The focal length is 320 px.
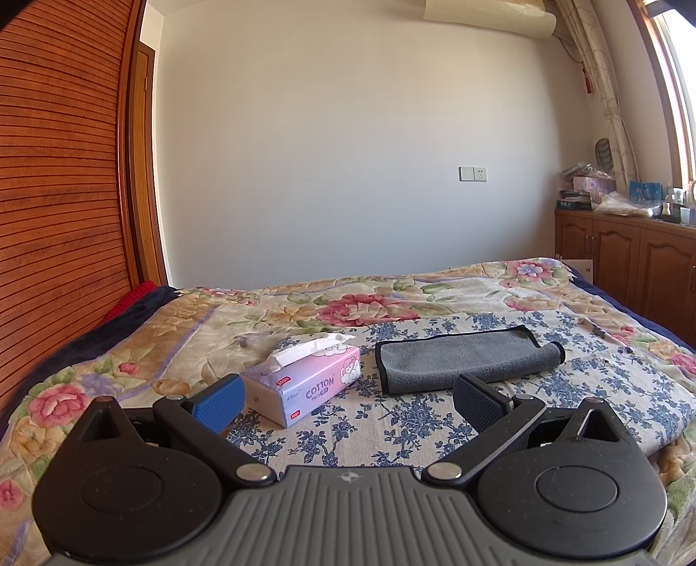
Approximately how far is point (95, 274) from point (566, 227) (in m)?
2.082

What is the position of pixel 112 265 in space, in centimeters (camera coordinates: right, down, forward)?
(-64.0, -9.7, 69.2)

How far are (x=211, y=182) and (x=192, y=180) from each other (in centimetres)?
12.0

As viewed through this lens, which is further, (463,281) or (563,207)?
(563,207)

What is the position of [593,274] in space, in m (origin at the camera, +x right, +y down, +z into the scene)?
(1.228, -0.135, 1.298)

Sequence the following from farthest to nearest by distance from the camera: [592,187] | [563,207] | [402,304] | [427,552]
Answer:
1. [563,207]
2. [592,187]
3. [402,304]
4. [427,552]

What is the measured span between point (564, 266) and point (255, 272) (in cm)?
148.5

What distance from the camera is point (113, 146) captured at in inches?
25.57

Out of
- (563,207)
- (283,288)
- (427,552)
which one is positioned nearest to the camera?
(427,552)

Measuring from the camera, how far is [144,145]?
137.8 centimetres

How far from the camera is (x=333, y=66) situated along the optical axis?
4.566 ft

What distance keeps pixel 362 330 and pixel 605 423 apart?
0.559 metres

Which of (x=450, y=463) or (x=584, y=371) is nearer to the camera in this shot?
(x=450, y=463)

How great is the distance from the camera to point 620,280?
1.093m

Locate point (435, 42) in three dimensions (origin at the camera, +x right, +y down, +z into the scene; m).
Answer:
(0.472, -1.447, 1.330)

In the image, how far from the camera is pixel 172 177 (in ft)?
5.083

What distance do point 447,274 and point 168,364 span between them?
82.3 centimetres

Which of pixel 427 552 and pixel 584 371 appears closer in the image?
pixel 427 552

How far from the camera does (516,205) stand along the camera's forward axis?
5.230 ft

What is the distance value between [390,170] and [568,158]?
1.130 meters

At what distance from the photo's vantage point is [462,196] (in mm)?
1594

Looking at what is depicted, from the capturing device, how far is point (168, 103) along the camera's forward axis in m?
1.413

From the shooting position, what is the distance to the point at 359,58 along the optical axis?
1375 mm
